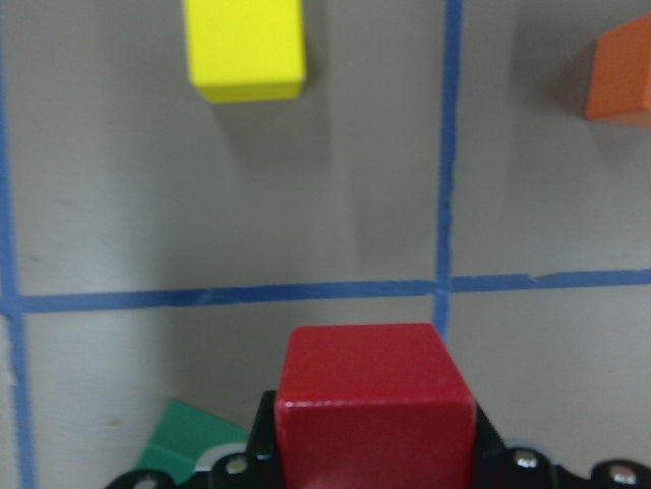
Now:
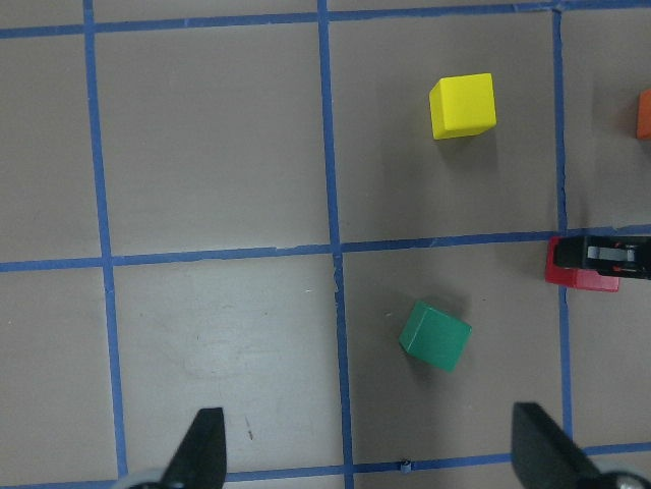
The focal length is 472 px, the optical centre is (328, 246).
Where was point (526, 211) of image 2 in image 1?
[380, 244]
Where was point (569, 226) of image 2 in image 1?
[453, 271]
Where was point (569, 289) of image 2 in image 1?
hidden
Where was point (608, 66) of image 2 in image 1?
out of view
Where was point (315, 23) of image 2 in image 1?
out of view
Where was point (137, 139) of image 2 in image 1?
out of view
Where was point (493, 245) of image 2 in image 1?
[319, 303]
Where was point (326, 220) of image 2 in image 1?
out of view
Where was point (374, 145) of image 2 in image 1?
[84, 103]
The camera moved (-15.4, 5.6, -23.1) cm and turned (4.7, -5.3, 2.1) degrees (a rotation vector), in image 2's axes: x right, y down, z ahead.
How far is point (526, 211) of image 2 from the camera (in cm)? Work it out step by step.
Match in image 1: (380, 244)
Lens distortion: small
Without the rotation = (380, 244) rotated by (-4.7, 5.3, -2.1) degrees = (426, 280)
Parallax in x = 426 − 526 = -100 px
Pixels from centre = 426 − 328 = 98 px
Depth = (focal length × move right − pixels from centre × move ahead) ÷ parallax = (472 × (-15.4) − 98 × (-23.1)) ÷ (-100) = (-7268.8 − (-2263.8)) ÷ (-100) = -5005 ÷ (-100) = 50.0 cm
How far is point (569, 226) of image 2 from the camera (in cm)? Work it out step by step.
Match in image 1: (453, 271)
Lens distortion: small
Without the rotation = (453, 271) rotated by (-4.7, 5.3, -2.1) degrees = (504, 306)
Parallax in y = 306 − 226 = 80 px
Pixels from centre = 306 − 246 = 60 px
Depth = (focal length × move down − pixels from centre × move ahead) ÷ parallax = (472 × 5.6 − 60 × (-23.1)) ÷ 80 = (2643.2 − (-1386)) ÷ 80 = 4029.2 ÷ 80 = 50.4 cm
